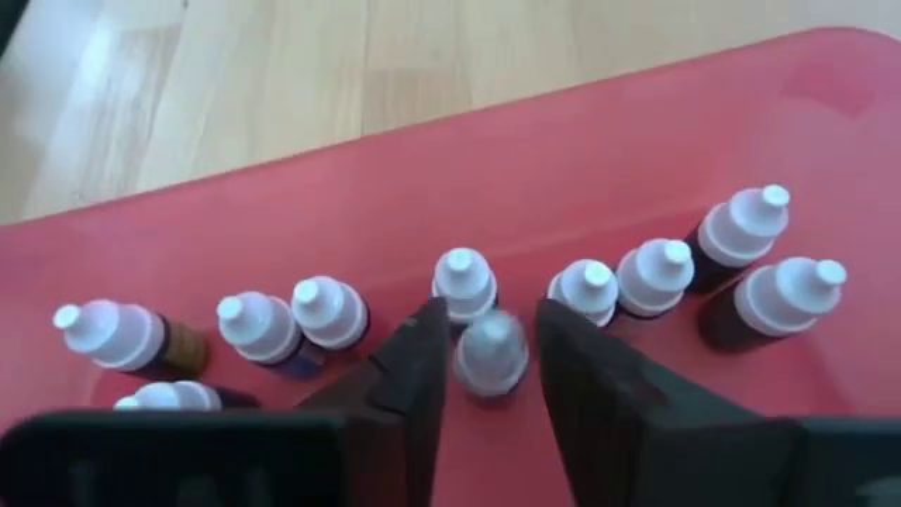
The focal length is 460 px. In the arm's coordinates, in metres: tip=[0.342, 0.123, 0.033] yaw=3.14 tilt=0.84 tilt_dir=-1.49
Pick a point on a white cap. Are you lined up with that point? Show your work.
White cap: at (655, 272)
Going straight down, the gripper lands at: (493, 338)
Offset right in the picture ≈ 0.040 m
Offset up in the picture ≈ 0.013 m
Picture right, in the arm's axes = (cos(yaw), sin(yaw)) = (cos(3.14), sin(3.14)) = (-1.000, 0.002)
Picture up, in the arm's axes = (-sin(yaw), cos(yaw)) = (-0.002, -1.000)
Move = offset right * picture right + offset up * picture up = 0.040 * (-1.000, 0.002) + 0.013 * (-0.002, -1.000) = (-0.040, -0.013) m
Target = tip + move = (0.342, 0.123) + (-0.040, -0.013) = (0.302, 0.110) m
Length of the move = sqrt((-0.040)^2 + (-0.013)^2) = 0.042 m
Lined up (within 0.02 m)? 0.042 >= 0.02, so no
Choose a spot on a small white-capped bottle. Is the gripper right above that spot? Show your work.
Small white-capped bottle: at (739, 230)
Going straight down, the gripper lands at: (493, 338)
Offset right in the picture ≈ 0.065 m
Offset up in the picture ≈ 0.025 m
Picture right, in the arm's axes = (cos(yaw), sin(yaw)) = (cos(3.14), sin(3.14)) = (-1.000, 0.002)
Picture up, in the arm's axes = (-sin(yaw), cos(yaw)) = (-0.002, -1.000)
Move = offset right * picture right + offset up * picture up = 0.065 * (-1.000, 0.002) + 0.025 * (-0.002, -1.000) = (-0.065, -0.025) m
Target = tip + move = (0.342, 0.123) + (-0.065, -0.025) = (0.277, 0.098) m
Length of the move = sqrt((-0.065)^2 + (-0.025)^2) = 0.070 m
Lined up (within 0.02 m)? 0.070 >= 0.02, so no
